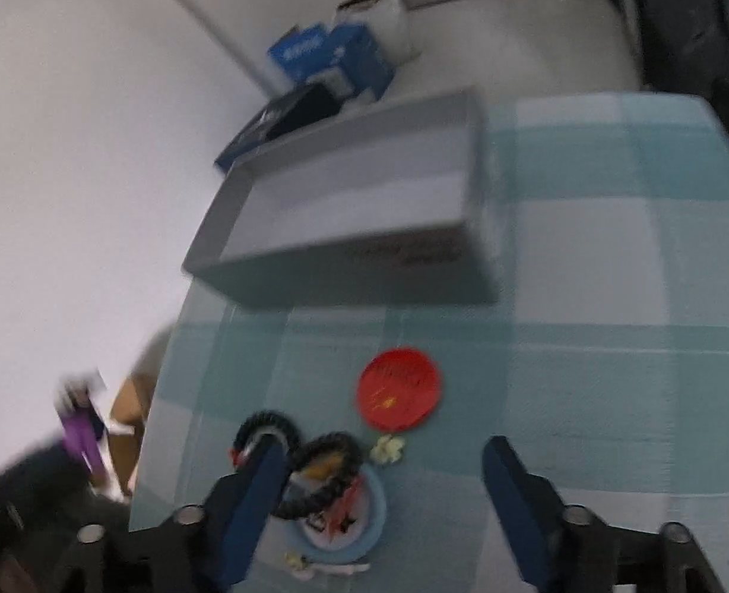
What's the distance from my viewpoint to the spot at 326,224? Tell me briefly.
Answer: 26.7cm from the camera.
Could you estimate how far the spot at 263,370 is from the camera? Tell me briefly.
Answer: 23.5cm.
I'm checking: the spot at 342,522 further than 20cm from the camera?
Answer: No.
